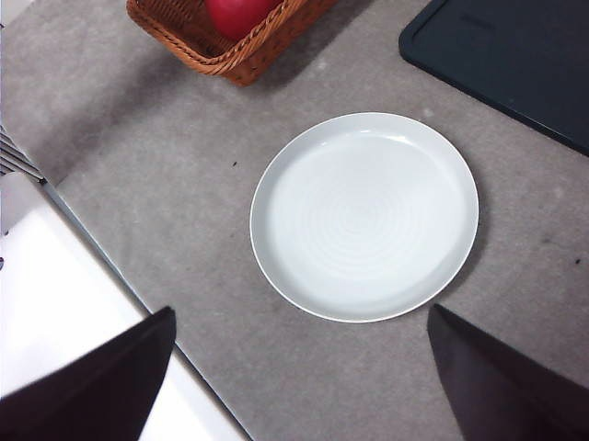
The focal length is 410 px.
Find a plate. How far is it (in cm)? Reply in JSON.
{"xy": [364, 213], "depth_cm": 35.1}
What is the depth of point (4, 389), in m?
0.387
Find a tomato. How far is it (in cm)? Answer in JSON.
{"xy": [234, 17], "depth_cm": 42.9}
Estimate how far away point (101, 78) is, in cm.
52.1
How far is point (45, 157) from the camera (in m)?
0.493
